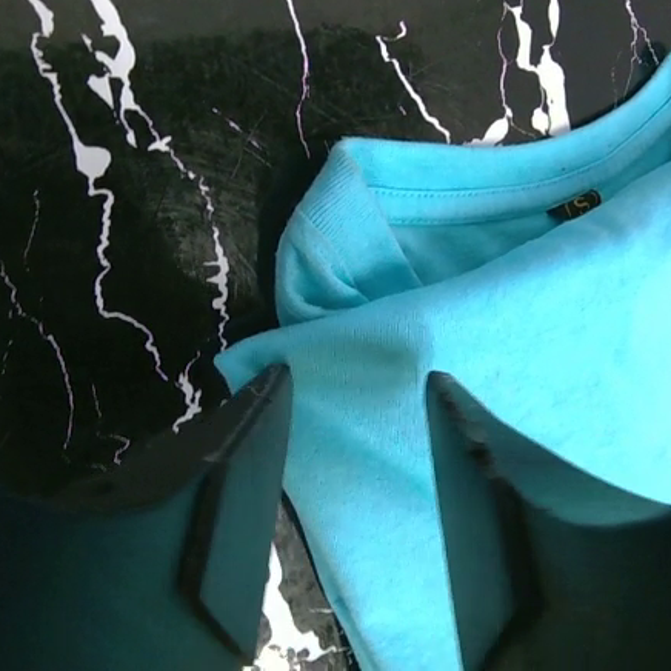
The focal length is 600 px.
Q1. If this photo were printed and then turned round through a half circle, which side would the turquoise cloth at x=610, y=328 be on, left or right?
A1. Left.

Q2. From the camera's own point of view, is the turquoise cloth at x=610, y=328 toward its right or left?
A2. Right.

